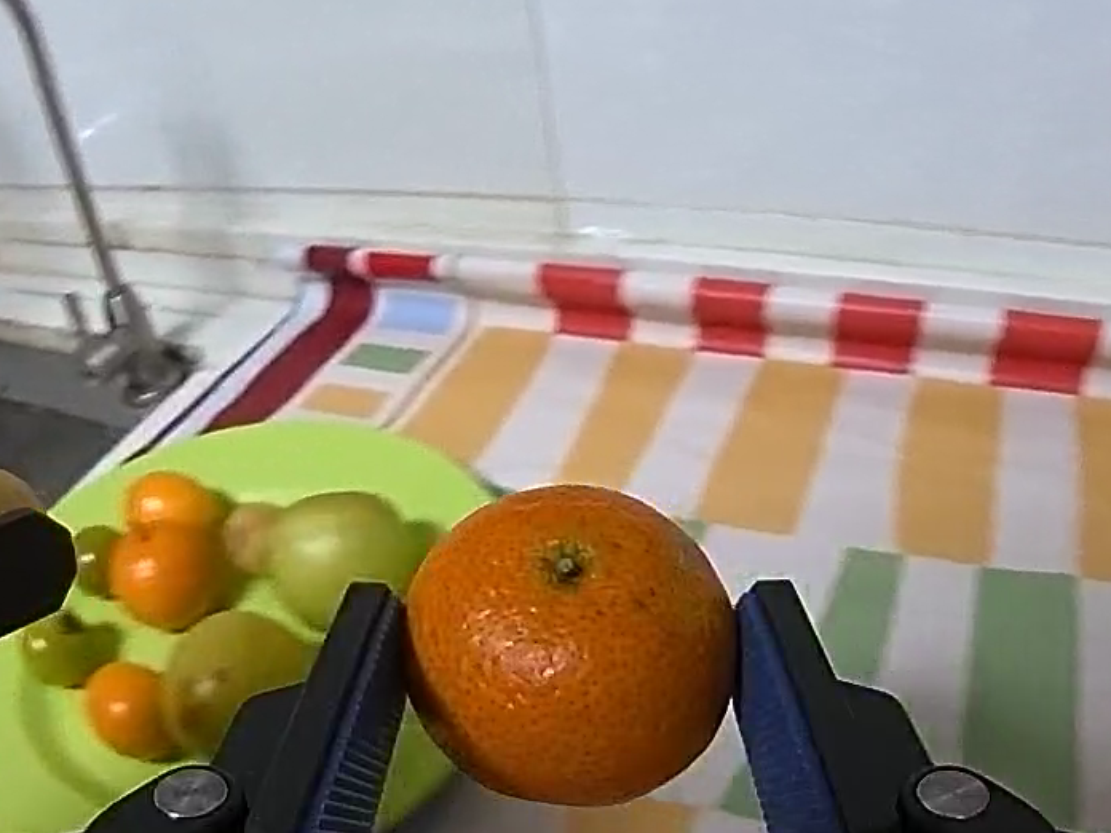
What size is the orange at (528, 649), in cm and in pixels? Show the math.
True span: about 3.8 cm
Opposite edges: (409, 659), (732, 634)
Span in the image = sqrt((732 - 409)^2 + (659 - 634)^2) = 324 px
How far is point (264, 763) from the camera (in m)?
0.085
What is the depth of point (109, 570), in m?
0.325
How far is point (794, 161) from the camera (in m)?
0.411
